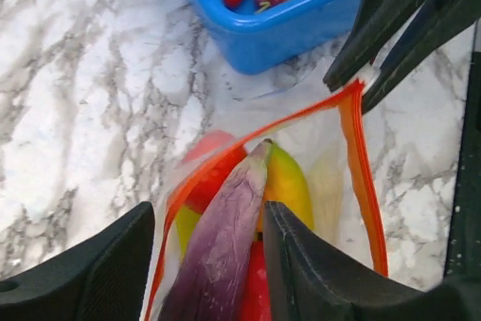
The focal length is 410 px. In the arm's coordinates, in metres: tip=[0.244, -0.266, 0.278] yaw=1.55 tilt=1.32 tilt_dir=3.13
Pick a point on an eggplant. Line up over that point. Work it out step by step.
Eggplant: pixel (221, 258)
Where the gripper would land: (216, 244)
Gap right in the image ≈ 0.002 m
Gap up in the image ≈ -0.006 m
Image right, in the arm's axes = (cos(yaw), sin(yaw)) = (cos(1.55), sin(1.55)) = (0.021, 1.000)
Image up, in the arm's axes = (-sin(yaw), cos(yaw)) = (-1.000, 0.021)
Move = gap right · image right + gap up · image up = 0.002 · (0.021, 1.000) + (-0.006) · (-1.000, 0.021) = (0.006, 0.002) m
Goal = tip + move = (0.244, -0.266) + (0.006, 0.002) = (0.250, -0.264) m
Distance to move = √(0.006² + 0.002²) = 0.006 m
Lined up before the move (within 0.02 m)? 0.006 < 0.02, so yes
